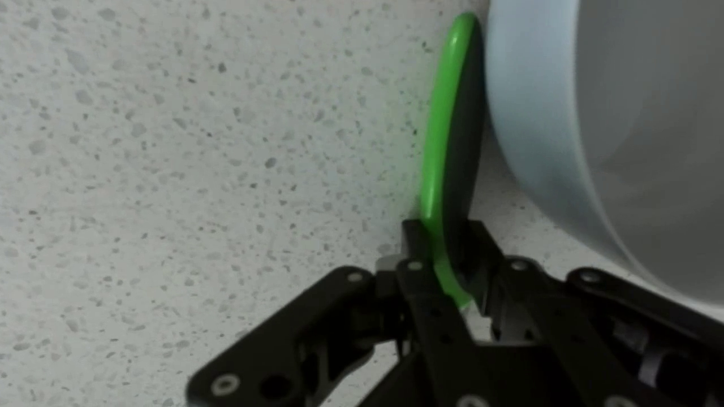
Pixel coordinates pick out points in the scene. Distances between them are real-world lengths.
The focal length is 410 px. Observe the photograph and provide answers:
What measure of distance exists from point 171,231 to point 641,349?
0.147 meters

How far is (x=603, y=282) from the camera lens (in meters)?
0.117

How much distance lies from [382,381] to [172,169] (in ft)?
0.331

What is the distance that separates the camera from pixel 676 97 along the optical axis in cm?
17.8

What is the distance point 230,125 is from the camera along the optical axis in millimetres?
143

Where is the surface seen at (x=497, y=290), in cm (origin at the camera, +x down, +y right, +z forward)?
(2.6, 4.1, 12.8)

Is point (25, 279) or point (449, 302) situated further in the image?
point (25, 279)

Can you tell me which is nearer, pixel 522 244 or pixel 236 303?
pixel 236 303

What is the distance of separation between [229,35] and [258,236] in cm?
7.0

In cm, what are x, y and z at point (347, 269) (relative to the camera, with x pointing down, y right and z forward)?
(1.9, -0.5, 12.1)

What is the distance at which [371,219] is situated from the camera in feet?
0.542

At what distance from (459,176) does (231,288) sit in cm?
9.6

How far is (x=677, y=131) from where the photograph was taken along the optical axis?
0.182 m

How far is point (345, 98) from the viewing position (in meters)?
0.152

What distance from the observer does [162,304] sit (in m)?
0.150

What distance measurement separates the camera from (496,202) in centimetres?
18.0

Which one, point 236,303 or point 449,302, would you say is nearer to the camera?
point 449,302
